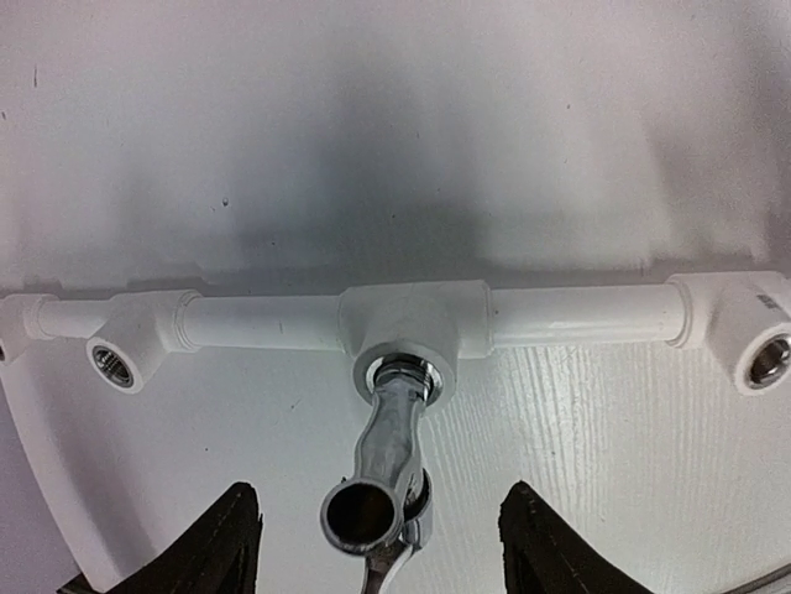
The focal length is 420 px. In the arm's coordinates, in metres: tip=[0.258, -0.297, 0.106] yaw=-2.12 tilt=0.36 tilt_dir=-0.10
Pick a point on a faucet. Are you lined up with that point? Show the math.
Faucet: pixel (377, 512)
Spot straight below the gripper: (386, 502)
Error right in the picture ≈ -0.001 m
Error up in the picture ≈ -0.001 m
Picture right, in the arm's axes = (cos(yaw), sin(yaw)) = (cos(-2.12), sin(-2.12)) = (-0.522, -0.853)
Picture up, in the arm's axes = (-sin(yaw), cos(yaw)) = (0.853, -0.522)
Move = error right × picture right + error up × picture up = -0.001 × (-0.522, -0.853) + (-0.001) × (0.853, -0.522) = (0.000, 0.001) m
Goal = tip + move = (0.258, -0.297) + (0.000, 0.001) = (0.258, -0.296) m
Distance to move = √(0.000² + 0.001²) = 0.001 m
Lined up (within 0.02 m)? 0.001 < 0.02, so yes
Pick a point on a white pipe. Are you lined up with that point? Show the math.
White pipe: pixel (591, 314)
Spot straight below the gripper: (386, 502)
Error right in the picture ≈ 0.072 m
Error up in the picture ≈ 0.032 m
Picture right, in the arm's axes = (cos(yaw), sin(yaw)) = (cos(-2.12), sin(-2.12)) = (-0.522, -0.853)
Picture up, in the arm's axes = (-sin(yaw), cos(yaw)) = (0.853, -0.522)
Move = error right × picture right + error up × picture up = 0.072 × (-0.522, -0.853) + 0.032 × (0.853, -0.522) = (-0.010, -0.078) m
Goal = tip + move = (0.258, -0.297) + (-0.010, -0.078) = (0.248, -0.375) m
Distance to move = √((-0.010)² + (-0.078)²) = 0.079 m
Lined up (within 0.02 m)? 0.079 ≥ 0.02, so no
